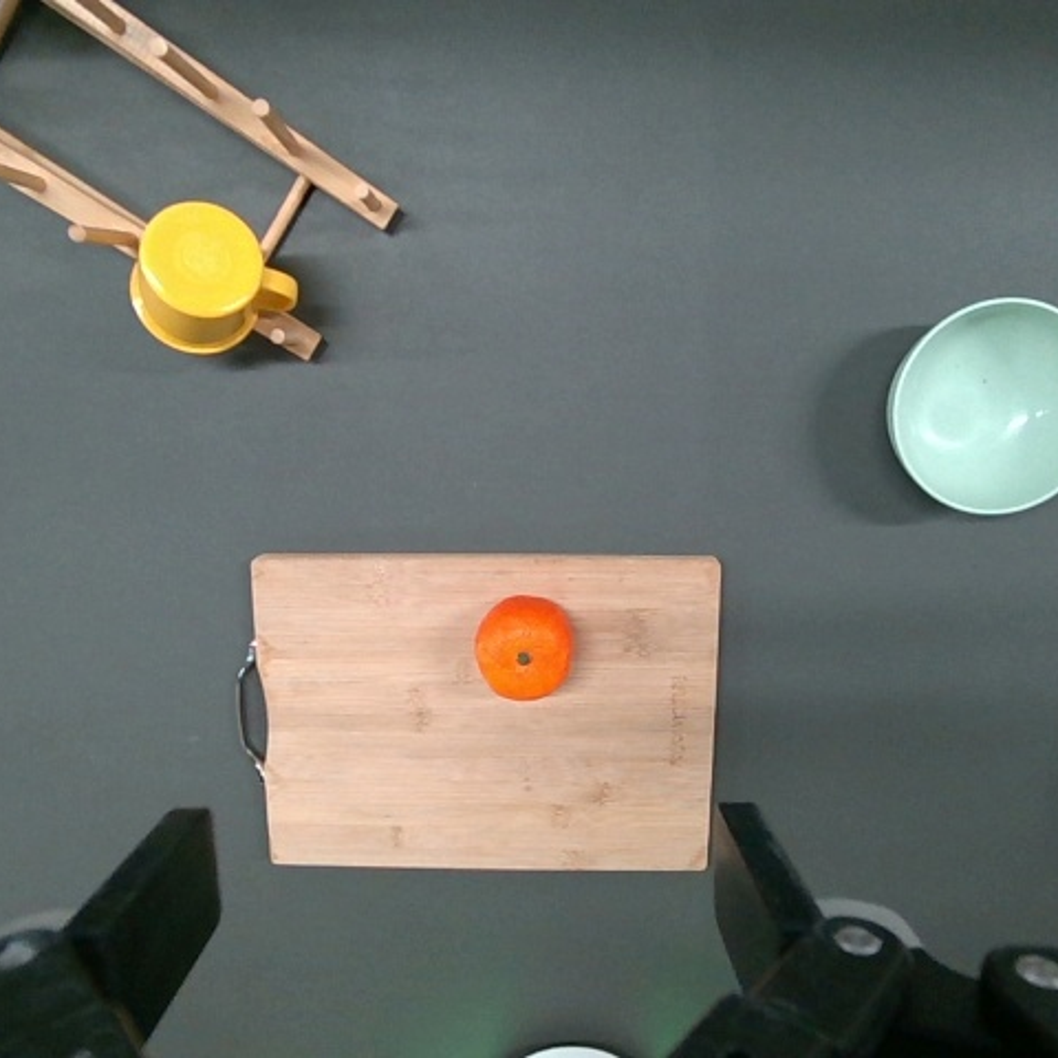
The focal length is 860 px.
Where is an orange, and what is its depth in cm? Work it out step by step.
Location: (523, 638)
Edge pixels: (524, 596), (524, 699)
Apparent span = 699 − 596 = 103 px
True span ≈ 7.0 cm
Distance from the camera = focal length × true span ÷ apparent span = 860 × 7.0 ÷ 103 = 58.4 cm
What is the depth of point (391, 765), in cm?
62.8
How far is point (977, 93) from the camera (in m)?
0.549
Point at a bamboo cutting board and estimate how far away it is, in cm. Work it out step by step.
Location: (400, 765)
Edge pixels: (267, 713), (713, 713)
Apparent span = 713 − 267 = 446 px
True span ≈ 32.3 cm
Distance from the camera = focal length × true span ÷ apparent span = 860 × 32.3 ÷ 446 = 62.3 cm
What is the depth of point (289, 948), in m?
0.666
